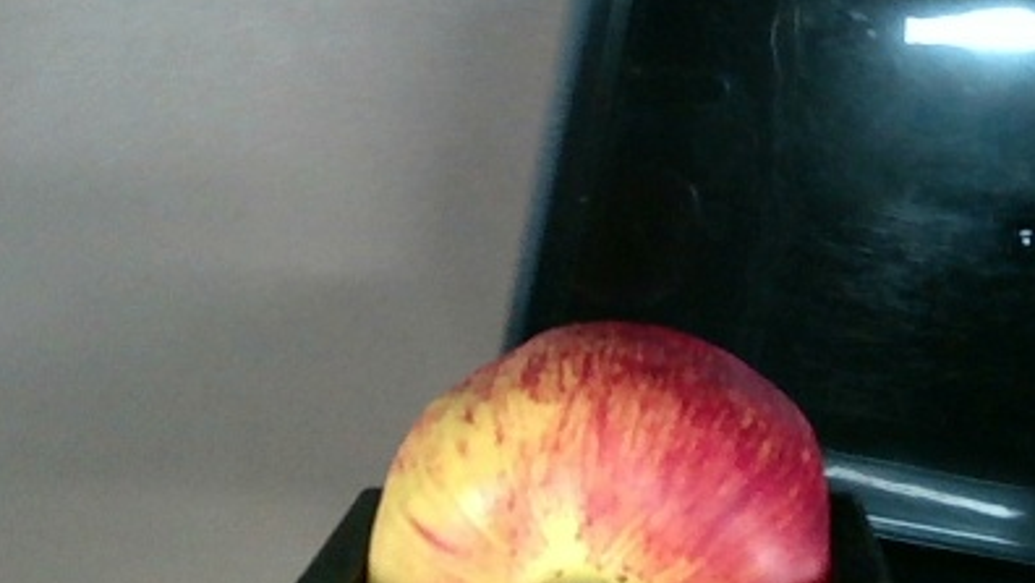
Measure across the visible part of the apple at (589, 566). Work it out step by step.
Real span: about 5.9 cm
Edge pixels: (369, 566), (829, 566)
Span in pixels = 829 - 369 = 460 px
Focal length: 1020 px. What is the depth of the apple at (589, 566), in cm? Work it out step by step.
Depth = focal length * real span / span in pixels = 1020 * 5.9 / 460 = 13.1 cm
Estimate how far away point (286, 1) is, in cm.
32.6
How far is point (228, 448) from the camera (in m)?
0.337
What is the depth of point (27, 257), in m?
0.330
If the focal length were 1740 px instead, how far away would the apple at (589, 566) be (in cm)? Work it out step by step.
Depth = focal length * real span / span in pixels = 1740 * 5.9 / 460 = 22.3 cm
